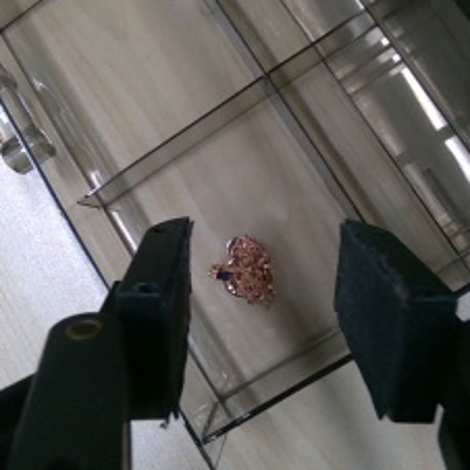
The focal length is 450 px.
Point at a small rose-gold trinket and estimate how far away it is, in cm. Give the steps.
Position in the image: (248, 269)
Endpoints: (227, 250), (273, 296)
Apparent size = sqrt((273 - 227)^2 + (296 - 250)^2) = 65 px
True size ≈ 2.0 cm
Distance = focal length * true size / apparent size = 450 * 2.0 / 65 = 13.8 cm
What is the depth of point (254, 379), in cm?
14.1
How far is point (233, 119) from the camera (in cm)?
14.5
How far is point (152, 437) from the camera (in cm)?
14.4
